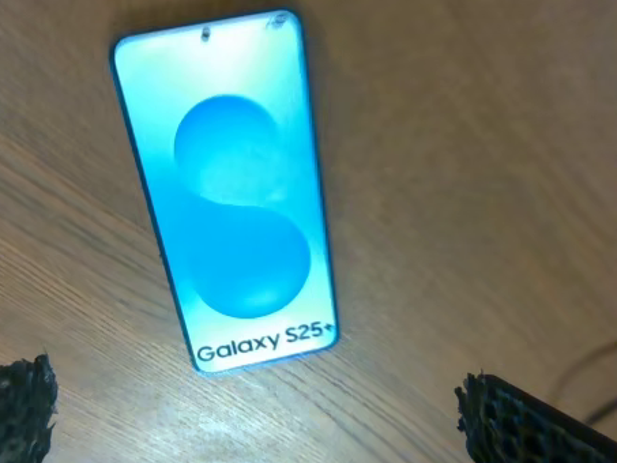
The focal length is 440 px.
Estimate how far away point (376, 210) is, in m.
0.214
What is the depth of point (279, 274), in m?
0.205
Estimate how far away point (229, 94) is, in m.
0.176
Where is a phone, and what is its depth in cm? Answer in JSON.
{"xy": [213, 75], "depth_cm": 17.3}
